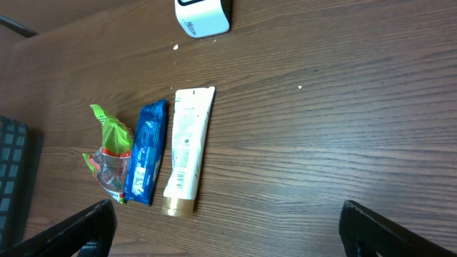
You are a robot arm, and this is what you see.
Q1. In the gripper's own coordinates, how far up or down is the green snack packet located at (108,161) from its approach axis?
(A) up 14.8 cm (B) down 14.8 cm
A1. B

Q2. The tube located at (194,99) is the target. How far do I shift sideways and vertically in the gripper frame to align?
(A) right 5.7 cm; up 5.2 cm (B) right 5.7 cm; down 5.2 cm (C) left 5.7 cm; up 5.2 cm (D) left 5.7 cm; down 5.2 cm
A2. D

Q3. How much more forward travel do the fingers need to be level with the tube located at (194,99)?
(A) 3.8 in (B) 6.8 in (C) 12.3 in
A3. C

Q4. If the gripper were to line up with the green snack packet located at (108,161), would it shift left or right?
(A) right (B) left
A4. B

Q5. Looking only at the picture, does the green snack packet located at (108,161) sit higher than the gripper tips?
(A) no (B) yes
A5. B

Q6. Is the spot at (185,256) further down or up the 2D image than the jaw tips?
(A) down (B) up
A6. A

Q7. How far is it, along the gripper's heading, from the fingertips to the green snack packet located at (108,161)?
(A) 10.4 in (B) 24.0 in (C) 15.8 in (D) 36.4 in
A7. A

